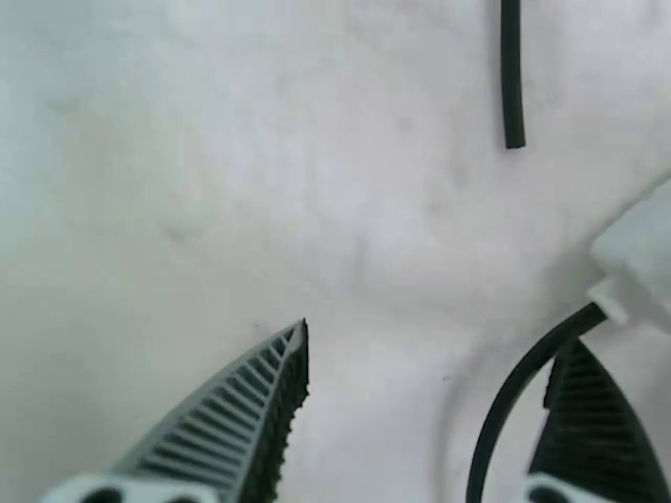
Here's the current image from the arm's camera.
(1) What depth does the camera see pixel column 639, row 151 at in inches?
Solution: 4.7
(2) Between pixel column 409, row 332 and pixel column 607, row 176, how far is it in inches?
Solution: 2.6
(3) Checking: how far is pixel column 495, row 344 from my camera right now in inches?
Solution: 5.1
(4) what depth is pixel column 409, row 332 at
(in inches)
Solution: 5.2
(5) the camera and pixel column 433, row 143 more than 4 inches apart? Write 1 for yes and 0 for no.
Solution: 1
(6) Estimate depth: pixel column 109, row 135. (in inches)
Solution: 5.3
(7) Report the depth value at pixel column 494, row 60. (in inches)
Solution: 4.7
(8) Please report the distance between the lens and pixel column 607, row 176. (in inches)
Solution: 4.7
